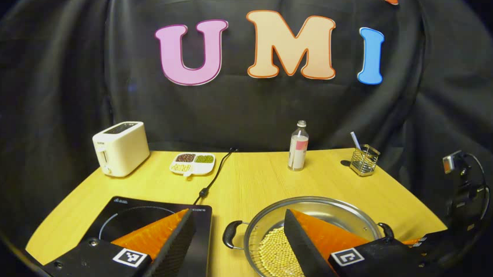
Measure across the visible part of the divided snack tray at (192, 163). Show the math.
Physical size ~ 16.1 cm
Opposite edges: (170, 164), (215, 164)
Size in the image = 215 - 170 = 45 px
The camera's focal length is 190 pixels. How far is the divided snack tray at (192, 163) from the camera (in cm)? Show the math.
Depth = focal length * physical size / size in the image = 190 * 16.1 / 45 = 68.0 cm
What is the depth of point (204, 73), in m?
0.664
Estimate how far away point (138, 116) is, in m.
0.753
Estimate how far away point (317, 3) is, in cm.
50.6
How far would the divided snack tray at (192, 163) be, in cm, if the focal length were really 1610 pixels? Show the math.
Depth = focal length * physical size / size in the image = 1610 * 16.1 / 45 = 576.0 cm
